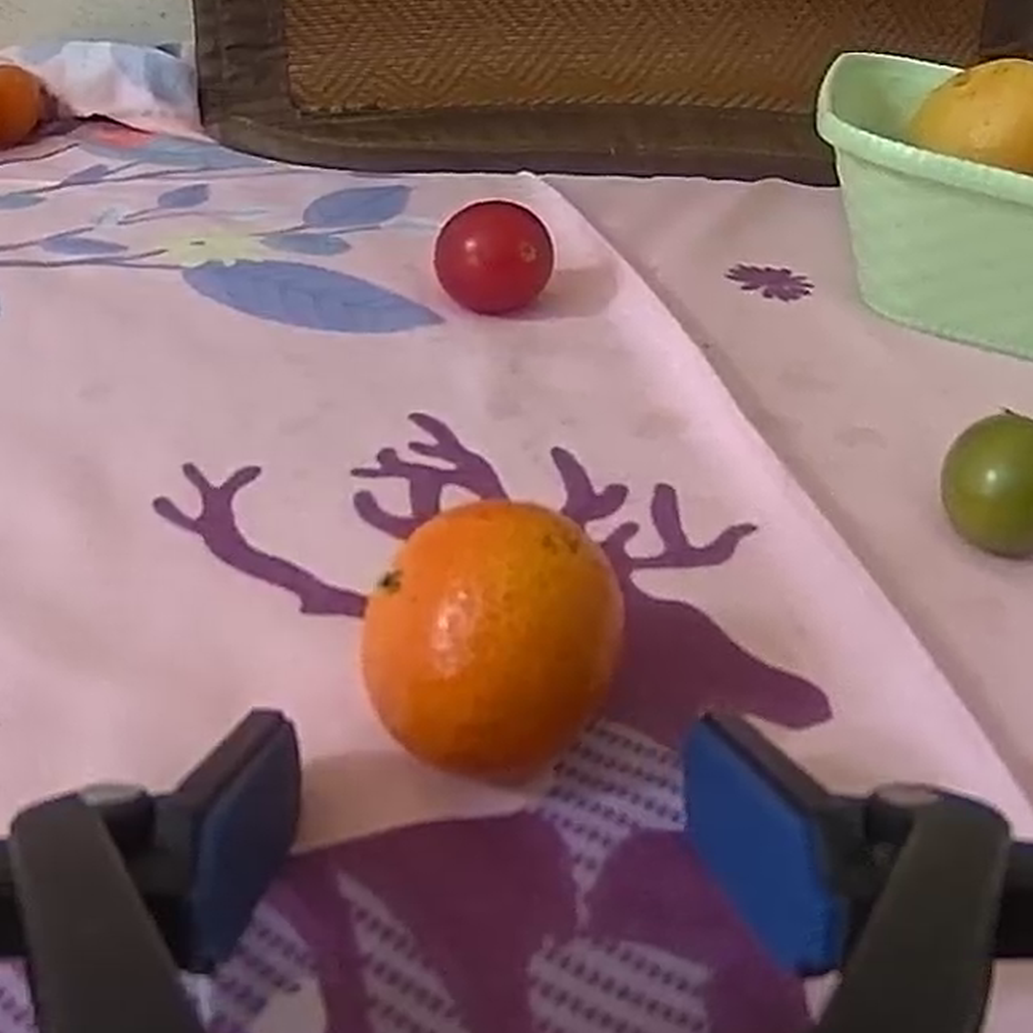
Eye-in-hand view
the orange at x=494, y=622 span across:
3.4 cm
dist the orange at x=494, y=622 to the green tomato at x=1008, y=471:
12.2 cm
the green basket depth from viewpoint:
29.7 cm
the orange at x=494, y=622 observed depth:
15.1 cm
